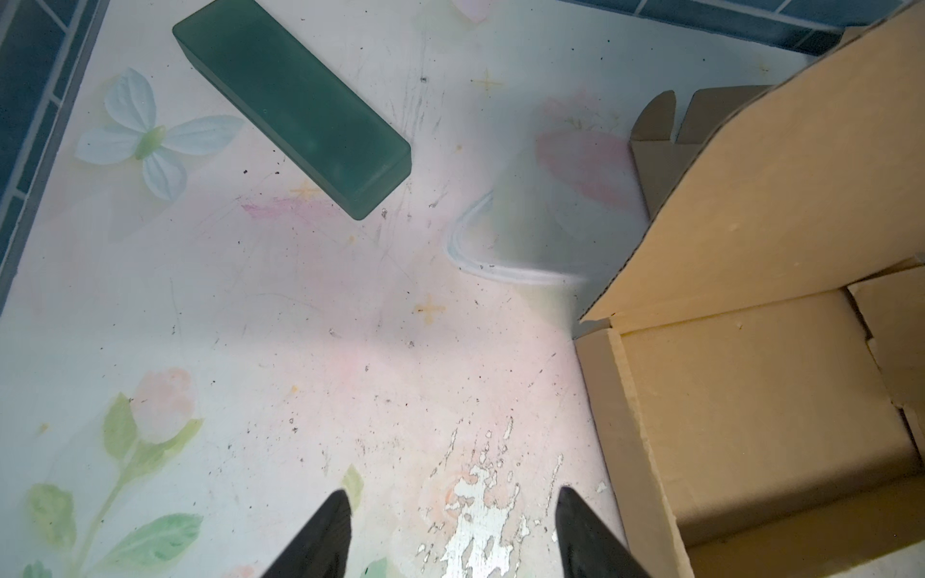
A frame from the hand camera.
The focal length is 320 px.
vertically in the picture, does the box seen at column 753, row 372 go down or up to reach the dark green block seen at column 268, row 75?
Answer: up
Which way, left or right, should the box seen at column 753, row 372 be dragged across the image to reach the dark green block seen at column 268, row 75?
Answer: left
